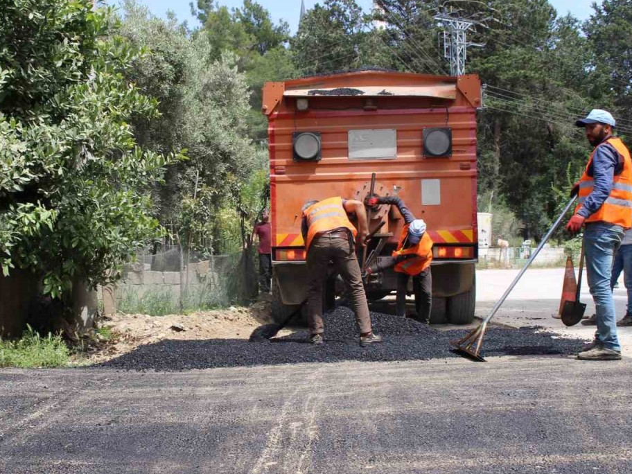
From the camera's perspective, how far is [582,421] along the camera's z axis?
3.98m

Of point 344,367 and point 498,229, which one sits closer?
point 344,367

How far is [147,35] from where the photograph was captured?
603 inches

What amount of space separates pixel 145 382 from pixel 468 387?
2.15 metres

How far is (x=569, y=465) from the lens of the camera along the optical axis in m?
3.44

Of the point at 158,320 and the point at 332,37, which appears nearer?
the point at 158,320

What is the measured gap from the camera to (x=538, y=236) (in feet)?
173

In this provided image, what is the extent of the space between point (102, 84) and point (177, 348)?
2506 mm

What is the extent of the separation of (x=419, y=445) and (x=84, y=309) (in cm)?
500

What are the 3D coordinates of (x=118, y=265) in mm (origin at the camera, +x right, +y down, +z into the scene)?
(-1881, 267, 7535)

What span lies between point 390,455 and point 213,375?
7.80ft

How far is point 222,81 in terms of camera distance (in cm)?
1943

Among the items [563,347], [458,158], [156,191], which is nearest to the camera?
[563,347]

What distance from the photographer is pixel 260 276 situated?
14.5 meters

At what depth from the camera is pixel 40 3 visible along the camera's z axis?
6727 millimetres

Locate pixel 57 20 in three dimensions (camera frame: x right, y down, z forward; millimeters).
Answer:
(-2243, -1878, 6846)

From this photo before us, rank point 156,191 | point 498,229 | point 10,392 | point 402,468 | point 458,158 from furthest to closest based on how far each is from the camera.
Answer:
1. point 498,229
2. point 156,191
3. point 458,158
4. point 10,392
5. point 402,468

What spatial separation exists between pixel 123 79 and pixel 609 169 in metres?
4.50

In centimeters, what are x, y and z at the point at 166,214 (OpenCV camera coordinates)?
(-303, -46, 1611)

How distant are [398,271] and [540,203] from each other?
43207mm

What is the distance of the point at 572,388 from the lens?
4631 millimetres

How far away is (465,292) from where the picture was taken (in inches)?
380

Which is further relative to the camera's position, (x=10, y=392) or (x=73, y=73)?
(x=73, y=73)
